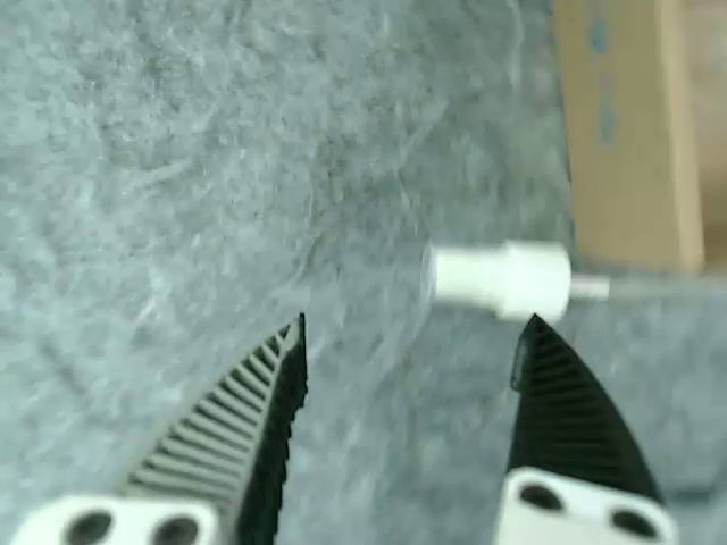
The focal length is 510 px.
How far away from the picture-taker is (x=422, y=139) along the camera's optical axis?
0.546ft

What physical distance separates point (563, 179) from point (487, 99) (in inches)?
1.41

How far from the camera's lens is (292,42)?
0.164 metres

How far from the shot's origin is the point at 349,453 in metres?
0.168

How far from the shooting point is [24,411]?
16.2 centimetres

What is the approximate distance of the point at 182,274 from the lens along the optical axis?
16.4 centimetres

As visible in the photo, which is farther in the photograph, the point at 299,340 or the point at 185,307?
the point at 185,307

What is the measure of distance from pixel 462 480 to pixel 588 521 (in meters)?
0.106

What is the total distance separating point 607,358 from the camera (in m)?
0.170

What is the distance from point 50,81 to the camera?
161mm

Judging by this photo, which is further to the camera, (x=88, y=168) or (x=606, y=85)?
(x=88, y=168)

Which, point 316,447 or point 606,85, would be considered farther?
point 316,447

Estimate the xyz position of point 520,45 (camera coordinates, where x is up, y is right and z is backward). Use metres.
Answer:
(0.074, 0.051, -0.167)

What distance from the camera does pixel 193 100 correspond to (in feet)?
0.536

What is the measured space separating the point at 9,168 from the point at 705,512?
0.256 meters

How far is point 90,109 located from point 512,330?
15.3 centimetres

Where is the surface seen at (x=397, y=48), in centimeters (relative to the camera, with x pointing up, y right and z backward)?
(7.3, 1.1, -16.6)
